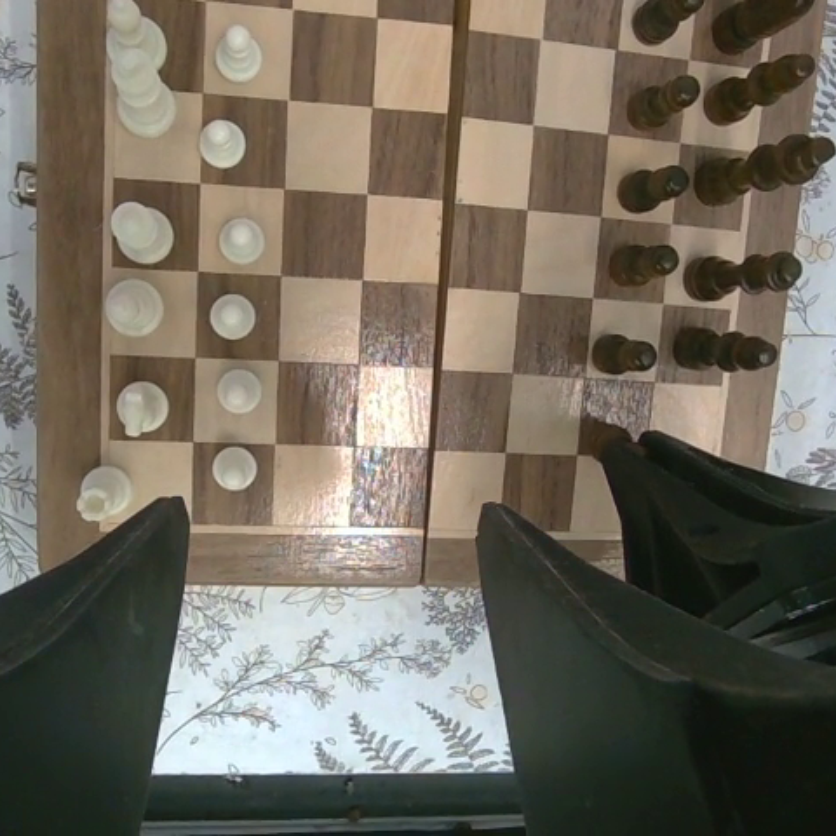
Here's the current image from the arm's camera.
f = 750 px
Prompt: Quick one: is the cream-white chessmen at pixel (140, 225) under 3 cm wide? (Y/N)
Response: Y.

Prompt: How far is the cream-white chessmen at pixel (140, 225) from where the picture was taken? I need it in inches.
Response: 9.9 in.

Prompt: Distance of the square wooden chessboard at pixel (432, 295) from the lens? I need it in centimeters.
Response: 27.8 cm.

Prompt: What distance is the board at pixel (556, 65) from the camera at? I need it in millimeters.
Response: 273 mm.

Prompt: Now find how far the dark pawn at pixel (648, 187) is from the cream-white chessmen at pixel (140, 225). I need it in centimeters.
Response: 17.9 cm.

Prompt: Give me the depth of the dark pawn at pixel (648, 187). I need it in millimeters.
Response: 266 mm.

